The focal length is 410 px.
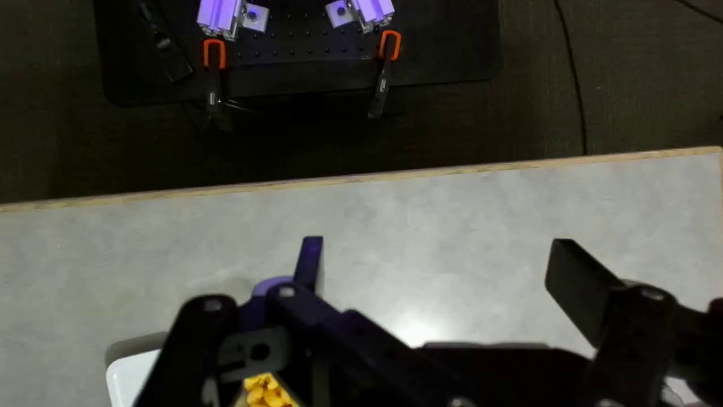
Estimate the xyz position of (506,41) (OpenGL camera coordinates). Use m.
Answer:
(0.516, 0.587, -1.478)

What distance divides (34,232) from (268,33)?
42.5 centimetres

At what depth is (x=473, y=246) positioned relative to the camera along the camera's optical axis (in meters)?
0.64

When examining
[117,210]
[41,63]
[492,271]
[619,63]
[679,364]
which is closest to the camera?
[679,364]

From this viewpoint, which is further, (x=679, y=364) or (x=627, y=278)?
(x=627, y=278)

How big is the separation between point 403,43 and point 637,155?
41.7cm

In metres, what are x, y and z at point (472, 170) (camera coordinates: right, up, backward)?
(0.169, 0.055, -0.634)

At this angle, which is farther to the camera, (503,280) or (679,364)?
(503,280)

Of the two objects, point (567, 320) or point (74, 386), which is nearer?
point (74, 386)

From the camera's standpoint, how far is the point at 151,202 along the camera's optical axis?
1.906ft

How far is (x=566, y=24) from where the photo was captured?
58.97 inches

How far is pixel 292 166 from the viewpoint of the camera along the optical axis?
1423 millimetres

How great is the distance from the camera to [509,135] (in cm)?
148.8

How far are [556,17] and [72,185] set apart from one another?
177.1 centimetres

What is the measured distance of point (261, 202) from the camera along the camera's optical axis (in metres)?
0.60

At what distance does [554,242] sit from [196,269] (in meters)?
0.54

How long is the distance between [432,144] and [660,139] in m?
0.86

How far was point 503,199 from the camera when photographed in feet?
2.11

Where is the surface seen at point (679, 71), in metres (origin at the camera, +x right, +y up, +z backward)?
(1.180, 0.500, -1.541)

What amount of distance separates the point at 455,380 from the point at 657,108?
1858 mm

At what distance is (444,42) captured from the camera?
24.95 inches

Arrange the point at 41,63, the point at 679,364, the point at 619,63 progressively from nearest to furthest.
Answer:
the point at 679,364 → the point at 41,63 → the point at 619,63

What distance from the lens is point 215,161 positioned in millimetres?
1403
